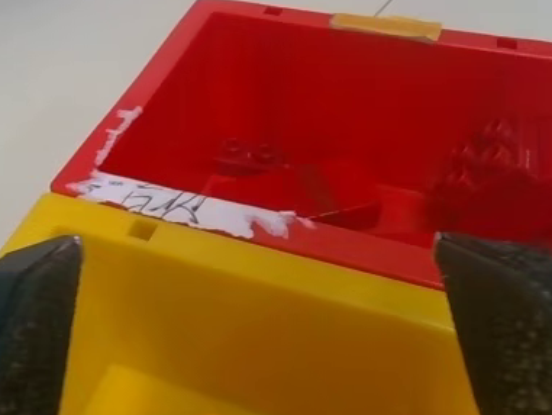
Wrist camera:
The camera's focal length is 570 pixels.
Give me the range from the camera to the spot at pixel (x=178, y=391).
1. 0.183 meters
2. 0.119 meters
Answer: 1.
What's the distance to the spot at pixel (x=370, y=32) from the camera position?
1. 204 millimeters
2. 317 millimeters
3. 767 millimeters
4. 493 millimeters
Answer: 1.
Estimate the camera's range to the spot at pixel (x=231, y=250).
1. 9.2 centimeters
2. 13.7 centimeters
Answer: 2.
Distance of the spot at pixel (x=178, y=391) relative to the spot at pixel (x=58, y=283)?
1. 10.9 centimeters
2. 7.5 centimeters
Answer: 1.
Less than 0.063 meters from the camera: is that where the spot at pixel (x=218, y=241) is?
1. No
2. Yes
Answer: 1.
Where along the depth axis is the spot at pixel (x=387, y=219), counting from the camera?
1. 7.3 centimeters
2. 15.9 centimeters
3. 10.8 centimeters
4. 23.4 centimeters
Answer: 4.
